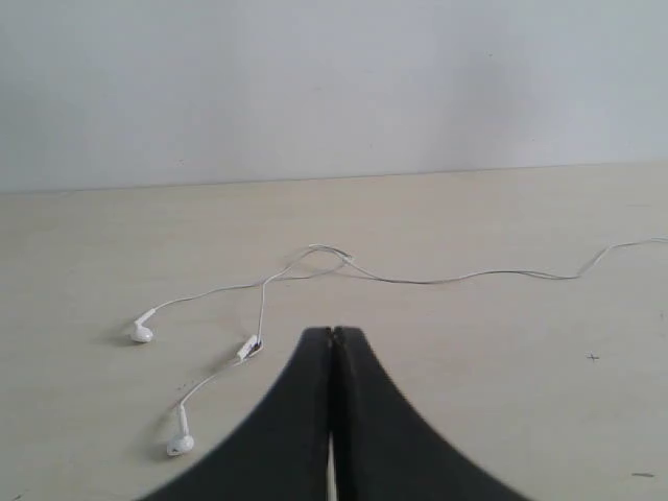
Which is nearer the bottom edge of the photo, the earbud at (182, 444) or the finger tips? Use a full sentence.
The earbud at (182, 444) is closer to the bottom edge than the finger tips.
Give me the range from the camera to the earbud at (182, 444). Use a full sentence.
Relative to the camera, the earbud at (182, 444) sits at a depth of 332 mm.
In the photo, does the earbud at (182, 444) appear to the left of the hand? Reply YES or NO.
YES
